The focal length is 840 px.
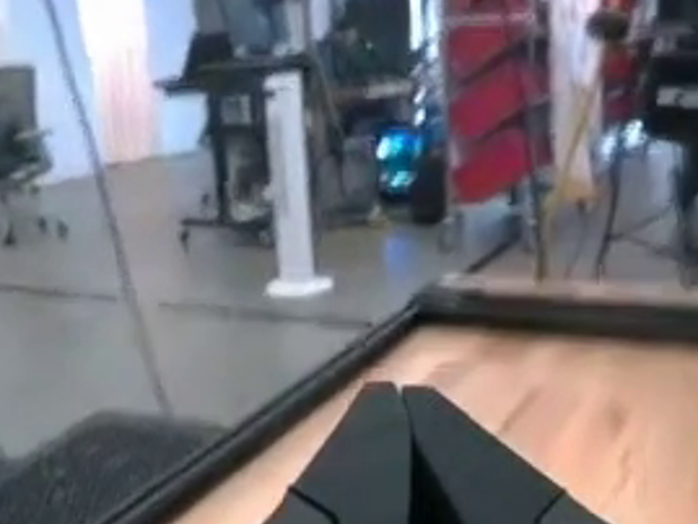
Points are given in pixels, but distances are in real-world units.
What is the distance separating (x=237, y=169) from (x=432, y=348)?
408.5 cm

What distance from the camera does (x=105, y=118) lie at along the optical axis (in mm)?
4730

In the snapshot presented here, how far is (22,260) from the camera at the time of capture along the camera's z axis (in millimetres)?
4580

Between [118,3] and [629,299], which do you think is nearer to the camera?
[629,299]

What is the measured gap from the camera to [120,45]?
15.363 feet

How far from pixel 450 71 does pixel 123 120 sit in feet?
6.047

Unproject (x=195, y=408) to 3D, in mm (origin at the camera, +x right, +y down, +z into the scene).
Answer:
(-476, 455, 2587)

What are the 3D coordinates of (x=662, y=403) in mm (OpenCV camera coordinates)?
(227, 103, 610)

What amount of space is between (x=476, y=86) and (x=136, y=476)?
3.755 metres

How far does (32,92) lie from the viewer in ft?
15.313

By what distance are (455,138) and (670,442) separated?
4.005 metres

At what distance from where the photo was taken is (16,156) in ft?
15.489

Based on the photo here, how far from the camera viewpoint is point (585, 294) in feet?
2.768

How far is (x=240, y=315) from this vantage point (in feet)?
11.604

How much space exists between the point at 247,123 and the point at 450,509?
15.399 feet

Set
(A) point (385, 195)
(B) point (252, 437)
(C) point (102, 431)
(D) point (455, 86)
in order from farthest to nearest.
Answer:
(A) point (385, 195)
(D) point (455, 86)
(C) point (102, 431)
(B) point (252, 437)

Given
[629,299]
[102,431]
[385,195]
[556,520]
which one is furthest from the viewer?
[385,195]

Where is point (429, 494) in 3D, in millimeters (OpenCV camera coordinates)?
(8, 23, 83)

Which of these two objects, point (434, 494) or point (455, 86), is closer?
point (434, 494)

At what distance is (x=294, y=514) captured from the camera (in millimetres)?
69

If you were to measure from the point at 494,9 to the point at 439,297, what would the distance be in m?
3.646

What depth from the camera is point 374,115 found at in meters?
4.807

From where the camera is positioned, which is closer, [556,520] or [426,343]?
[556,520]
